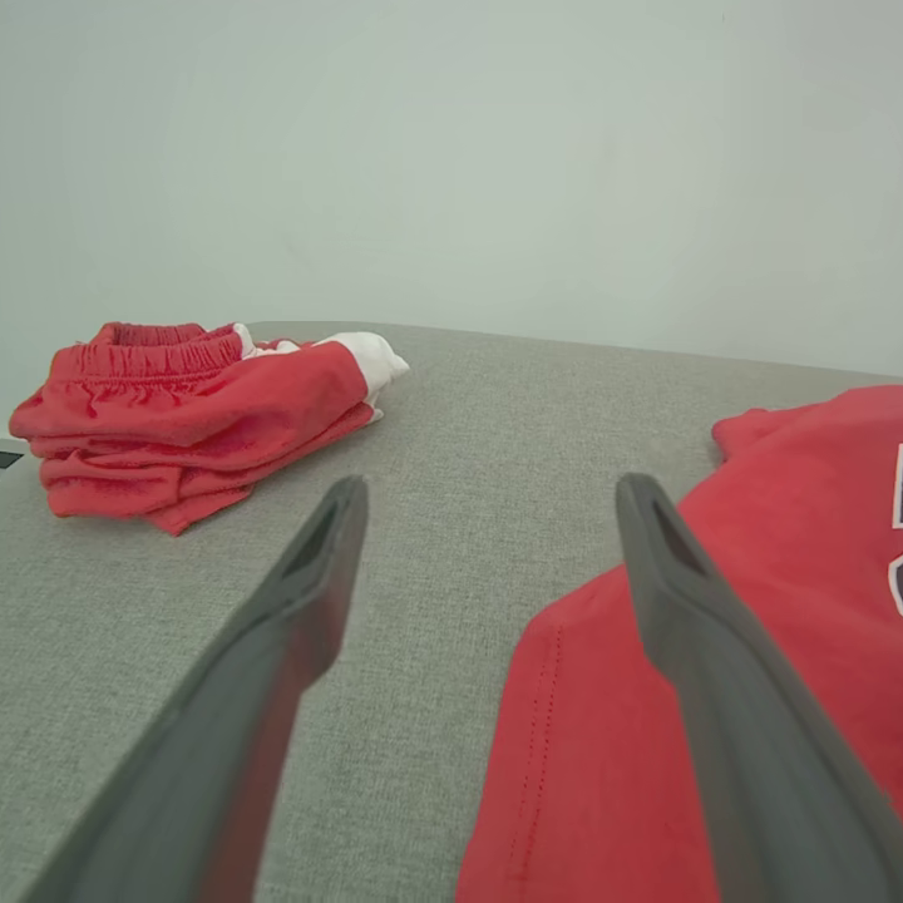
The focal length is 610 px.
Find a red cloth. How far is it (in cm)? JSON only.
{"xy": [162, 422], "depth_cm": 25.4}
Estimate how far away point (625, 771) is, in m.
0.188
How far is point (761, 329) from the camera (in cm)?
64.1
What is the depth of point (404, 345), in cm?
48.1
